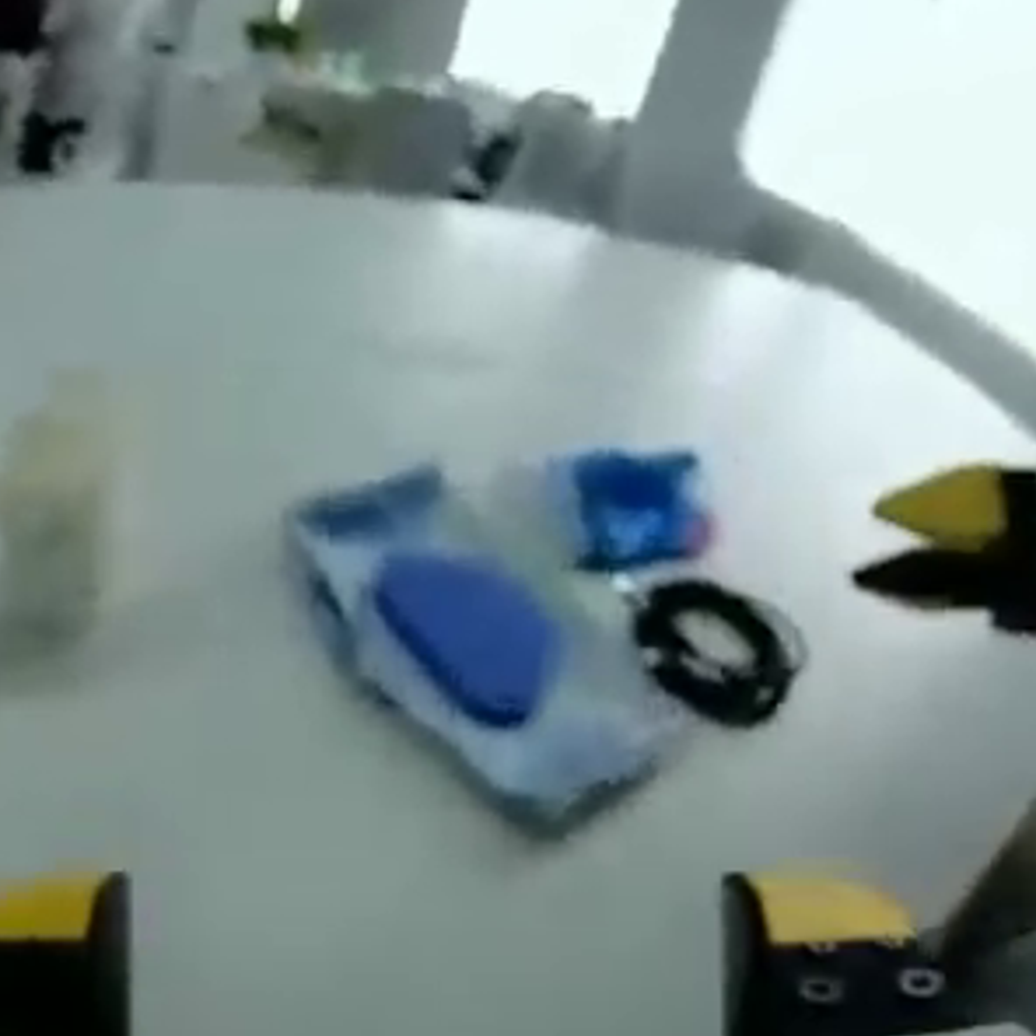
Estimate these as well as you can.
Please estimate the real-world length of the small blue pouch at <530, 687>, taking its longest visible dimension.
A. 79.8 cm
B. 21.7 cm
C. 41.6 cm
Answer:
B
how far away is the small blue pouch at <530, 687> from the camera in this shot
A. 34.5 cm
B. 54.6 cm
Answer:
A
